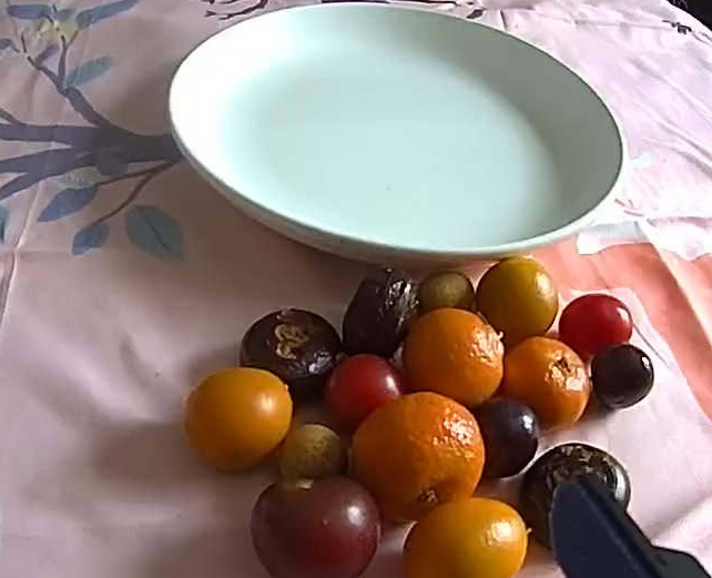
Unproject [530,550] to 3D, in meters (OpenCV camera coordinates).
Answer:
(0.064, 0.092, 0.225)

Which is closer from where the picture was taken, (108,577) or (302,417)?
(108,577)

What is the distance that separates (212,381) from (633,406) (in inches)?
7.00

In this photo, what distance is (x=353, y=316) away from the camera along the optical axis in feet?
0.87

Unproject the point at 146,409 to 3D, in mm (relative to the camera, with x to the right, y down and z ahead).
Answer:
(-80, 47, 253)

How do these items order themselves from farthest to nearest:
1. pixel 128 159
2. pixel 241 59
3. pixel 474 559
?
pixel 241 59, pixel 128 159, pixel 474 559

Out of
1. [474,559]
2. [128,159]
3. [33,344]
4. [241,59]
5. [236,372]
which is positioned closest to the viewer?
[474,559]

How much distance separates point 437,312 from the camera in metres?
0.26

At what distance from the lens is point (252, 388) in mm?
232

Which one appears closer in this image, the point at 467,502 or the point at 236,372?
the point at 467,502

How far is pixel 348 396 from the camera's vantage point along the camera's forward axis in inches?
9.58

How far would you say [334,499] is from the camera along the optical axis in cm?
20.2

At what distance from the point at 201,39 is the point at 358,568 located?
0.38 metres

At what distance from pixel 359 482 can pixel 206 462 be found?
6.0 cm

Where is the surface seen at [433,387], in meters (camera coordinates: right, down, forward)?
(0.029, 0.036, 0.248)

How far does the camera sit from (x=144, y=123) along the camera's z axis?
386 millimetres

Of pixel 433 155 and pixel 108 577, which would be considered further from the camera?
pixel 433 155

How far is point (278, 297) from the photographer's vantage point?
30.2 cm

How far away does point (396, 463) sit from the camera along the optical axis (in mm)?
216

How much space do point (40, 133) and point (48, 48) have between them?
0.396 feet

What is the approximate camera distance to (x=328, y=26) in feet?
1.45

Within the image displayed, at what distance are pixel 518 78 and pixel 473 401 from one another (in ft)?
0.87

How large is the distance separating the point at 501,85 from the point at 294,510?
13.00 inches
